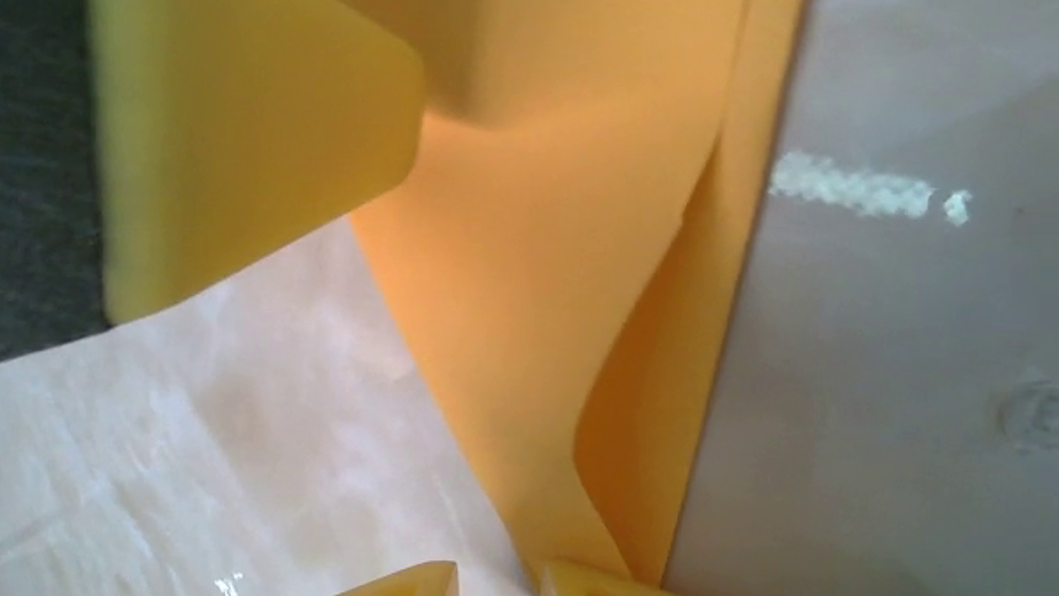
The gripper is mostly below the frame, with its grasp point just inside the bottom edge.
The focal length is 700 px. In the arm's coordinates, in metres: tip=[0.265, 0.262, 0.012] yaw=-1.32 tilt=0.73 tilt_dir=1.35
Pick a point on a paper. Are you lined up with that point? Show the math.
Paper: pixel (604, 43)
Where the gripper would land if it went straight down: (526, 580)
Error right in the image ≈ 0.013 m
Error up in the image ≈ 0.068 m
Image right, in the arm's axes = (cos(yaw), sin(yaw)) = (cos(-1.32), sin(-1.32)) = (0.248, -0.969)
Image up, in the arm's axes = (-sin(yaw), cos(yaw)) = (0.969, 0.248)
Move = error right × image right + error up × image up = 0.013 × (0.248, -0.969) + 0.068 × (0.969, 0.248) = (0.069, 0.004) m
Target = tip + move = (0.265, 0.262) + (0.069, 0.004) = (0.334, 0.266) m
Distance to move = √(0.069² + 0.004²) = 0.069 m
Lined up (within 0.02 m)? 0.069 ≥ 0.02, so no
